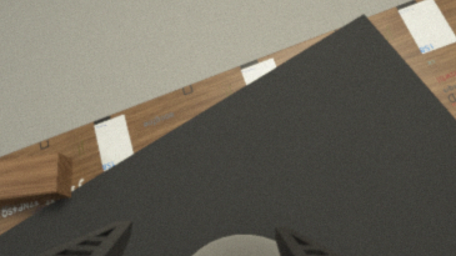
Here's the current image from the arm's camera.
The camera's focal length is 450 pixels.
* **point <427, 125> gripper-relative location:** 21.4 cm to the right / 0.6 cm up / 28.4 cm forward
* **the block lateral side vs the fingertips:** left
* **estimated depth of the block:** 47.2 cm
